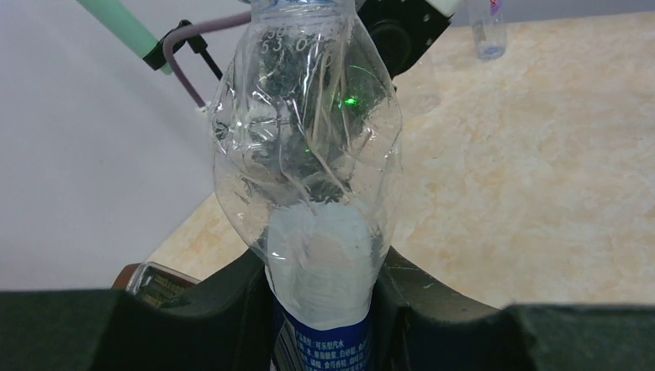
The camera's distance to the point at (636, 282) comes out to 13.1 inches.
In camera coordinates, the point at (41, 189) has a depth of 21.8 inches.
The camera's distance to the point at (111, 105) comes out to 23.4 inches.
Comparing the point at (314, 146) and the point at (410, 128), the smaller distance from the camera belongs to the point at (314, 146).
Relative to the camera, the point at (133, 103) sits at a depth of 24.2 inches.
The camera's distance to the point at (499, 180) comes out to 18.5 inches.
